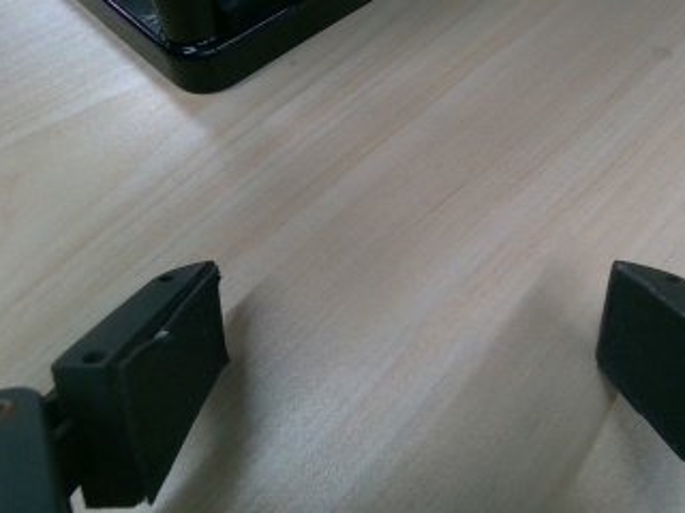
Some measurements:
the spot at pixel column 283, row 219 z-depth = 119 millimeters
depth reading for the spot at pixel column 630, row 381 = 79 millimeters
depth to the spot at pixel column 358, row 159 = 127 millimeters
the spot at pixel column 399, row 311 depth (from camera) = 106 millimeters
